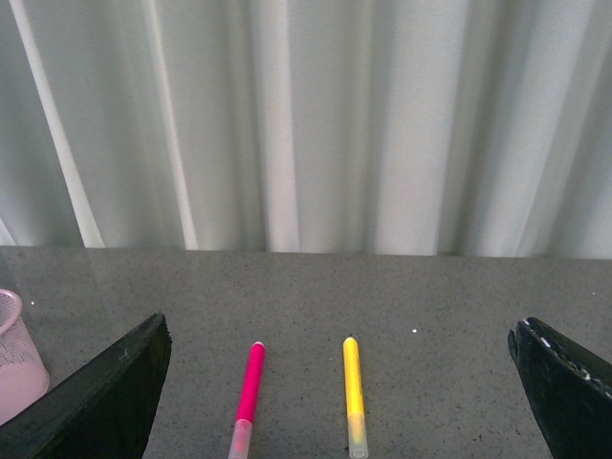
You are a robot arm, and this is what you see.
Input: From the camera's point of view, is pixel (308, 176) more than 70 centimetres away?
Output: no
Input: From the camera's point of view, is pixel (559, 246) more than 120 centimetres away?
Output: no
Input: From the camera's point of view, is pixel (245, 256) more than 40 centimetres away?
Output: yes
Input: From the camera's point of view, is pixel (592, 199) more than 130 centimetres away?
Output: no
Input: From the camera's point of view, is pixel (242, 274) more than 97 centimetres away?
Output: no
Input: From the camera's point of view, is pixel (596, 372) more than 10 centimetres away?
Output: no
